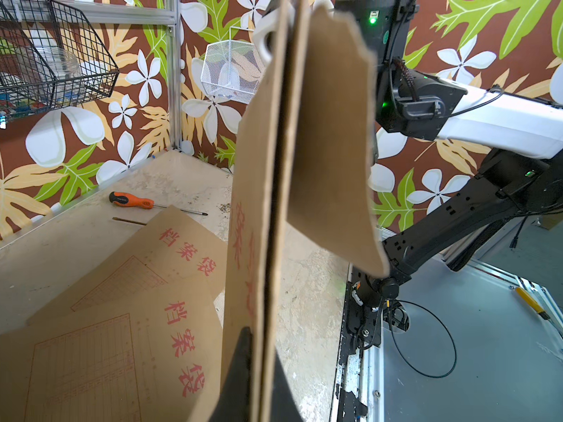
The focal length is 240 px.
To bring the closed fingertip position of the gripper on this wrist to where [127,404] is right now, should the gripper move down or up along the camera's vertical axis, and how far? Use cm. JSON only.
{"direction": "down", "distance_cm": 21.8}

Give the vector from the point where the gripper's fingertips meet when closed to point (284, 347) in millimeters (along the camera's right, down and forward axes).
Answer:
(14, 199, 368)

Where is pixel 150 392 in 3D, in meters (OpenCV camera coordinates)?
(-0.202, 0.261, 0.347)

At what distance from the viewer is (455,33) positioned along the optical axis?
0.527m

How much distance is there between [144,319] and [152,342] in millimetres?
45

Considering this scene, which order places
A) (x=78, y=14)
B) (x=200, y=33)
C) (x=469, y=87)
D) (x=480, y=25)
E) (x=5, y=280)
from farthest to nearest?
(x=200, y=33) > (x=480, y=25) > (x=78, y=14) > (x=5, y=280) > (x=469, y=87)

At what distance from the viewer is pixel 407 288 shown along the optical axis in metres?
0.663

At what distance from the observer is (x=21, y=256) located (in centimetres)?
43.1

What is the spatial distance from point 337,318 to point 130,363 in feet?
1.338

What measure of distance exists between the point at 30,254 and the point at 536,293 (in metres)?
1.314

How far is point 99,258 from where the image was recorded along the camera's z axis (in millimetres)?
475

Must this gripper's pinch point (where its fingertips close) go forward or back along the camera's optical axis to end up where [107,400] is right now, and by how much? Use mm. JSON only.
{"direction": "forward", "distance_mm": 229}

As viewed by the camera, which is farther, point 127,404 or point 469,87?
point 127,404

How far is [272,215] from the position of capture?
0.066 meters

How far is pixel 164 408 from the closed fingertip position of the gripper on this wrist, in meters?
0.374

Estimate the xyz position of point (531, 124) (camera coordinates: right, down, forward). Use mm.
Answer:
(297, -98, 315)

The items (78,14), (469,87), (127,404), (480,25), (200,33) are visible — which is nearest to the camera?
(469,87)

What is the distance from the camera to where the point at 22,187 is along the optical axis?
46.6cm

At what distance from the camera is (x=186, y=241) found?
54.9cm

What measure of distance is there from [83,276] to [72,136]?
0.331 meters

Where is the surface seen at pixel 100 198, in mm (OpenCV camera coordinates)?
(-491, -31, 592)

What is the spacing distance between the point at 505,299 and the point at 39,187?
1243mm

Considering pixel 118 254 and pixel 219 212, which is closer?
pixel 118 254

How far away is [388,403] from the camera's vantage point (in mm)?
451

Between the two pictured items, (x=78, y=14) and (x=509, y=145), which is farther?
(x=78, y=14)

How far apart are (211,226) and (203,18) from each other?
0.568 meters

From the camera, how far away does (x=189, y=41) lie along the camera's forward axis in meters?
0.709
